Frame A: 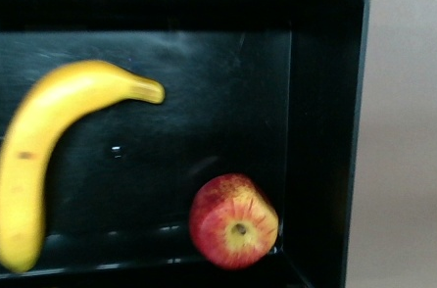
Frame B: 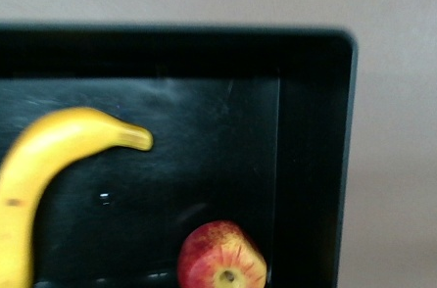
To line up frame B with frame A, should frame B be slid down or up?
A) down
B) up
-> B
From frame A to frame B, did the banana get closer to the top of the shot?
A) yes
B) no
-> B
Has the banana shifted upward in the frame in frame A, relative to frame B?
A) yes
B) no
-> A
